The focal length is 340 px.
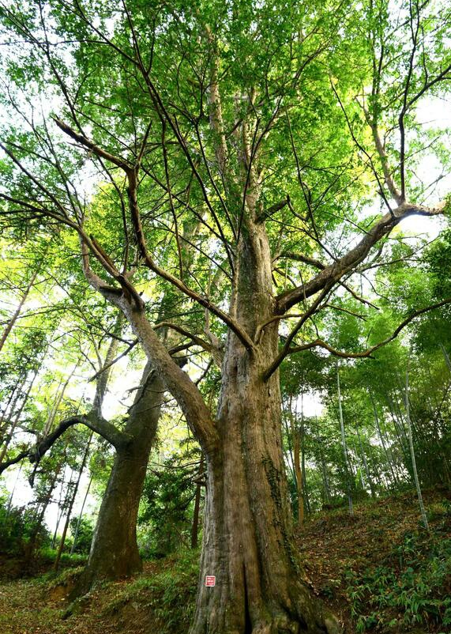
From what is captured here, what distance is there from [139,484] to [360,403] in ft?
39.7

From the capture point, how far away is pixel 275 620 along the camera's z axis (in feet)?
8.99

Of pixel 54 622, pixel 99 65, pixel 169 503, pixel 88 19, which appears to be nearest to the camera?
pixel 88 19

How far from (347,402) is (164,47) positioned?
467 inches

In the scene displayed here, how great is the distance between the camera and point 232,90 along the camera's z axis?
4354mm

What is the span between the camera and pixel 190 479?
7.32 meters

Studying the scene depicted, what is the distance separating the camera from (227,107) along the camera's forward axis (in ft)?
18.4

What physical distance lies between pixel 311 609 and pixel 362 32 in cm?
581

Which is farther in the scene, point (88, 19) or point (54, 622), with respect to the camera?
point (54, 622)

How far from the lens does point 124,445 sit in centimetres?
713

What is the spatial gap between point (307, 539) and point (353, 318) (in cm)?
517

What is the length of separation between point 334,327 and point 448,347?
2.67 metres

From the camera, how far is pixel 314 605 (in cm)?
291

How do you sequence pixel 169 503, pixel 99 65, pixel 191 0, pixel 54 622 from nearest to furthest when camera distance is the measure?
pixel 191 0 < pixel 99 65 < pixel 54 622 < pixel 169 503

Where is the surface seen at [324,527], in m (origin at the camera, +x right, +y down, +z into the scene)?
(2.24, 4.78, 7.69)

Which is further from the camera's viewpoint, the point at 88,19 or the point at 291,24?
the point at 291,24

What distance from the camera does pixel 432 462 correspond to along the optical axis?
9.22m

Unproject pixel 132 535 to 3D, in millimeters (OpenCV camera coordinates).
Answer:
(-1813, 4258, 6616)

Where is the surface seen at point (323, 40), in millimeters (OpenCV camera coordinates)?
(1209, -3400, 4274)

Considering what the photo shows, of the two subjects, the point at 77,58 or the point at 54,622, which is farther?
the point at 54,622

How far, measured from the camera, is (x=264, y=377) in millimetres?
3854

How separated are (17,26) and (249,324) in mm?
3485

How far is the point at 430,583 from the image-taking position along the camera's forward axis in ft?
9.24
